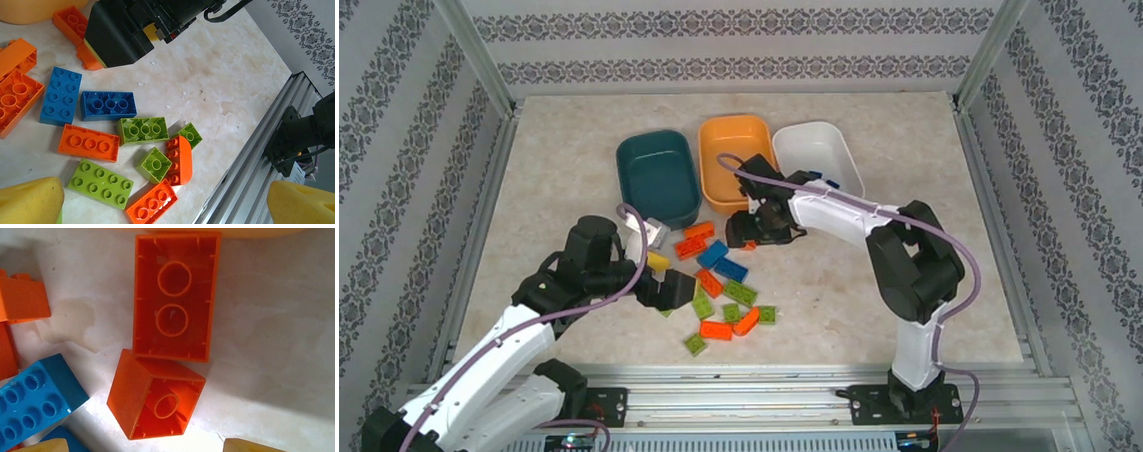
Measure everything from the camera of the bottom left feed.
Tell me which way, left or right, the TCP should go for the longer upturned orange brick seen at (x=175, y=295).
Answer:
Right
Tell me how to nudge the arm so it's aiming right at the small upturned orange brick seen at (x=155, y=394).
Answer:
Right 5 mm, up 16 mm
Guess how far the small upturned orange brick seen at (x=155, y=394) is from the lens.
Answer:
~100 mm
how far sideways is the blue brick seen at (x=27, y=400) from the tool tip
Answer:
Left 63 mm
Vertical misalignment, gripper frame, to the longer upturned orange brick seen at (x=175, y=295): how much and which way?
Answer:
Up 55 mm
